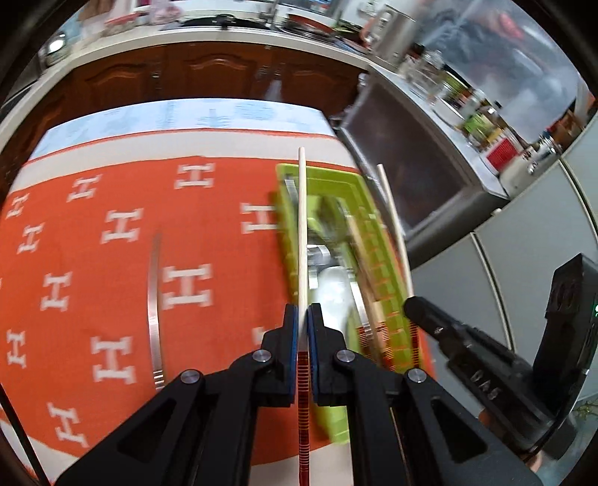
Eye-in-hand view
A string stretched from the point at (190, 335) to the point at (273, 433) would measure 0.121 meters.
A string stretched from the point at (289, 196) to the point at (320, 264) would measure 0.081 meters.
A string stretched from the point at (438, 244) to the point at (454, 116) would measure 0.425 meters.
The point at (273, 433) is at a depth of 0.164 meters.
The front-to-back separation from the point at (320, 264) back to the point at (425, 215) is 0.353 meters.
